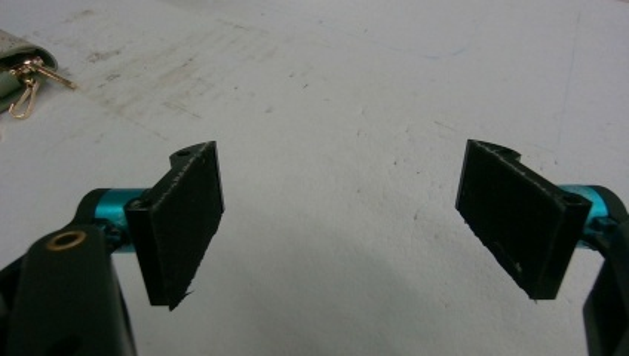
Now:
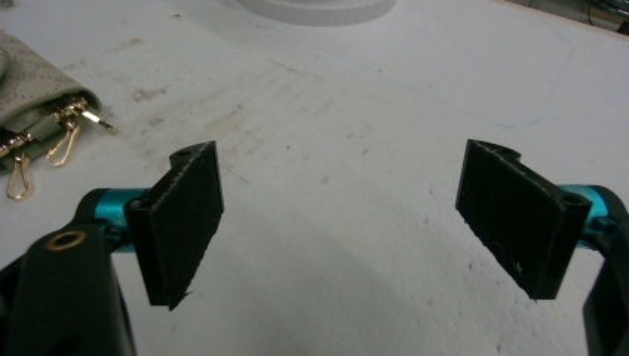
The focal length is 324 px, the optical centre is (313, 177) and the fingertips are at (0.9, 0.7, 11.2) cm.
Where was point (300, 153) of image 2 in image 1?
[247, 91]
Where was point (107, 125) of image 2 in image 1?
[66, 81]
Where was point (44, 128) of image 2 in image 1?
[3, 85]
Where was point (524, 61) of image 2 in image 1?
[453, 6]
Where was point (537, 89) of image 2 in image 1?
[463, 27]
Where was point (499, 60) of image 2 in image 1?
[430, 6]
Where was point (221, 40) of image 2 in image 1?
[171, 7]
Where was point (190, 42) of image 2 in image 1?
[141, 10]
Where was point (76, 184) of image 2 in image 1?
[40, 132]
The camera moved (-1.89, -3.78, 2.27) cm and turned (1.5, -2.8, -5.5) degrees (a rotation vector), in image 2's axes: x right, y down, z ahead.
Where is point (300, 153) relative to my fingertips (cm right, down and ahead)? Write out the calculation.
Same point in image 1: (247, 91)
Lens distortion: small
With the camera's turn undone = (247, 91) rotated by (-1.5, 2.8, 5.5) degrees = (272, 96)
Shift in y = 96 − 153 = -57 px
Pixels from centre = 96 − 177 = -81 px
Depth = (focal length × move down − pixels from centre × move ahead) ÷ shift = (324 × (-3.78) − (-81) × 2.27) ÷ (-57) = (-1224.72 − (-183.87)) ÷ (-57) = -1040.85 ÷ (-57) = 18.3 cm
Right of the camera = (x − centre x) × depth ÷ focal length = (300 − 313) × 18.3 ÷ 324 = -0.7 cm
Down from the camera = (y − centre y) × depth ÷ focal length = (153 − 177) × 18.3 ÷ 324 = -1.4 cm
From the fingertips = (right, down, depth) − fingertips = (-0.7, -1.4, 18.3) − (0.9, 0.7, 11.2) = (-1.6, -2.1, 7.1) cm
Between the fingers? no
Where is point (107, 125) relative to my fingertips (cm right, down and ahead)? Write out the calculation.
Same point in image 1: (66, 81)
Lens distortion: small
With the camera's turn undone = (66, 81) rotated by (-1.5, 2.8, 5.5) degrees = (101, 72)
Shift in y = 72 − 125 = -53 px
Pixels from centre = 72 − 177 = -105 px
Depth = (focal length × move down − pixels from centre × move ahead) ÷ shift = (324 × (-3.78) − (-105) × 2.27) ÷ (-53) = (-1224.72 − (-238.35)) ÷ (-53) = -986.37 ÷ (-53) = 18.6 cm
Right of the camera = (x − centre x) × depth ÷ focal length = (107 − 313) × 18.6 ÷ 324 = -11.8 cm
Down from the camera = (y − centre y) × depth ÷ focal length = (125 − 177) × 18.6 ÷ 324 = -3.0 cm
From the fingertips = (right, down, depth) − fingertips = (-11.8, -3.0, 18.6) − (0.9, 0.7, 11.2) = (-12.7, -3.7, 7.4) cm
Between the fingers? no
